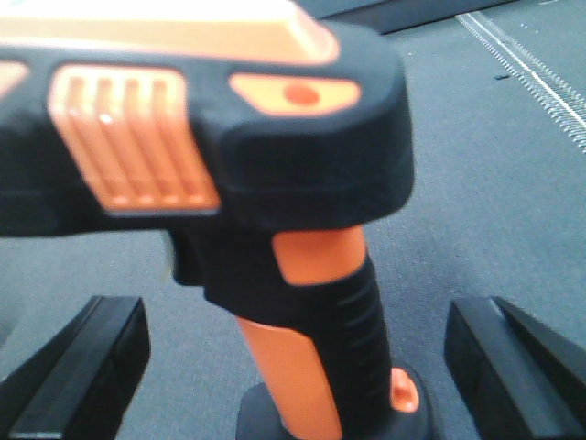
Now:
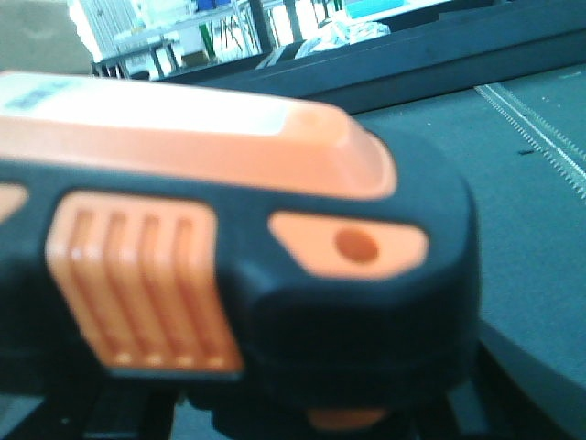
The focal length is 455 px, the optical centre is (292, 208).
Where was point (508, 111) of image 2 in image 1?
[487, 38]
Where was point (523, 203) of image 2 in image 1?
[496, 124]
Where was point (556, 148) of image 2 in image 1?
[531, 73]
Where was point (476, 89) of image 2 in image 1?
[457, 17]
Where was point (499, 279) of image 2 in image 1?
[470, 193]
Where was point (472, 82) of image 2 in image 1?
[454, 10]
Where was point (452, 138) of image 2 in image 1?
[432, 67]
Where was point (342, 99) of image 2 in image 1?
hidden
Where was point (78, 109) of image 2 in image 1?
out of view
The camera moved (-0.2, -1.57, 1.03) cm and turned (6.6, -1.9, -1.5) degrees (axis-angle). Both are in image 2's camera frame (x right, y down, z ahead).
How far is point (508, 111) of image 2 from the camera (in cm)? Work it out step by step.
In image 1: (487, 38)
Lens distortion: small
Without the rotation = (487, 38) rotated by (-6.6, 1.9, 1.5) degrees = (502, 99)
Shift in y = 99 - 111 = -12 px
Pixels from centre = 99 - 208 = -109 px
Depth = (focal length × move down - pixels from centre × move ahead) / shift = (455 × (-1.57) - (-109) × 1.03) / (-12) = (-714.35 - (-112.27)) / (-12) = -602.08 / (-12) = 50.2 cm
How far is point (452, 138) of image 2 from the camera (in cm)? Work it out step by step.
In image 1: (432, 67)
Lens distortion: small
Without the rotation = (432, 67) rotated by (-6.6, 1.9, 1.5) degrees = (447, 125)
Shift in y = 125 - 138 = -13 px
Pixels from centre = 125 - 208 = -83 px
Depth = (focal length × move down - pixels from centre × move ahead) / shift = (455 × (-1.57) - (-83) × 1.03) / (-13) = (-714.35 - (-85.49)) / (-13) = -628.86 / (-13) = 48.4 cm
